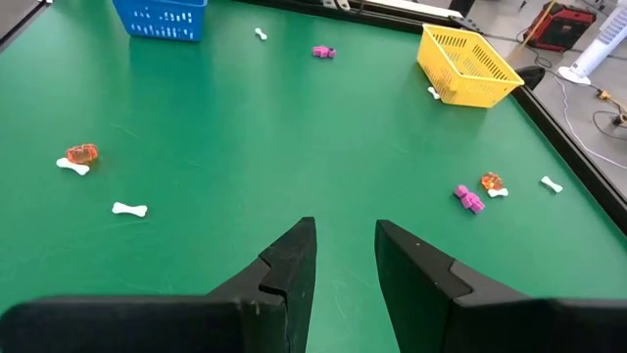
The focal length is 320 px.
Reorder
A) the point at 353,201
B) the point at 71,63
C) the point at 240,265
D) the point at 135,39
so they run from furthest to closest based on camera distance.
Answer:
1. the point at 135,39
2. the point at 71,63
3. the point at 353,201
4. the point at 240,265

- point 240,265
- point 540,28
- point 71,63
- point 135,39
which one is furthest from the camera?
point 540,28

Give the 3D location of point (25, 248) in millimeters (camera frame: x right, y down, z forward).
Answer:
(-206, 51, 221)

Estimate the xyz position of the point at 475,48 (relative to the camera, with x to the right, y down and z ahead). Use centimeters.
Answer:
(27.5, -22.3, 55.0)

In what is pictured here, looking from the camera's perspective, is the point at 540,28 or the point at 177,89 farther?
the point at 540,28

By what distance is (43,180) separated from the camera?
26.0 cm

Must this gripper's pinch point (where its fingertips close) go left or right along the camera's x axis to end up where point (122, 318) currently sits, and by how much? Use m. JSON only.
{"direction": "left", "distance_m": 0.031}

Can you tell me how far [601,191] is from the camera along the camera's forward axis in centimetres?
40.4

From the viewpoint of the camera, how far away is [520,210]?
364 millimetres

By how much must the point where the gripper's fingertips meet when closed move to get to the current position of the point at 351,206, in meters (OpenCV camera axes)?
(0.022, 0.011, 0.204)

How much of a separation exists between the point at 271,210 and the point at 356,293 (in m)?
0.103

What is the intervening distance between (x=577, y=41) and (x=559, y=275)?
426.0cm

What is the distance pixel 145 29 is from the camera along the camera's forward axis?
1.358 ft

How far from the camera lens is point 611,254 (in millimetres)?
347

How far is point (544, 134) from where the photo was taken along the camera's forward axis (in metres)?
0.485

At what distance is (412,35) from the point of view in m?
0.637

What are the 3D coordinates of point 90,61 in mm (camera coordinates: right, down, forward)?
(-273, -138, 376)

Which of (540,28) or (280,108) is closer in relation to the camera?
(280,108)

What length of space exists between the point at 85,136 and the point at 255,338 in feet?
1.121

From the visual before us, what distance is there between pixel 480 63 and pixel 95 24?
589mm

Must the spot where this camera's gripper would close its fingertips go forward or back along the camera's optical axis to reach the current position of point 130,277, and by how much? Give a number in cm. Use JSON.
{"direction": "forward", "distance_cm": 11.4}

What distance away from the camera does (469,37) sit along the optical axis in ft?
1.790

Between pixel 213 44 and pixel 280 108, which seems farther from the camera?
pixel 213 44

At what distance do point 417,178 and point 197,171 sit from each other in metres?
0.237

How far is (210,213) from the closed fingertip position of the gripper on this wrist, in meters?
0.194

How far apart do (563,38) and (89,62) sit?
13.891 feet

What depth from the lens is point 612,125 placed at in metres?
2.541
